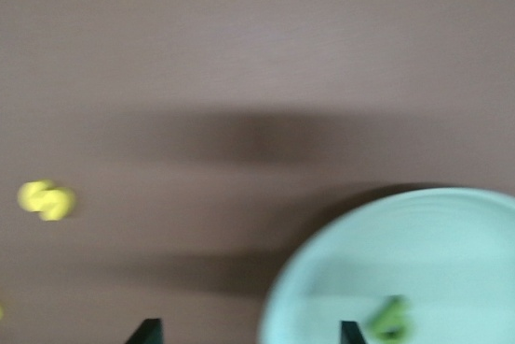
Query: From the fingertips, how far forward (along the gripper axis) is the green plate near 442,259 in centimetres?
Result: 5.9cm from the fingertips.
Query: To aim at the green plate near 442,259, where should the TCP go, across and up or down in centimetres?
Result: 11.3cm to the right and 1.8cm up should do it.
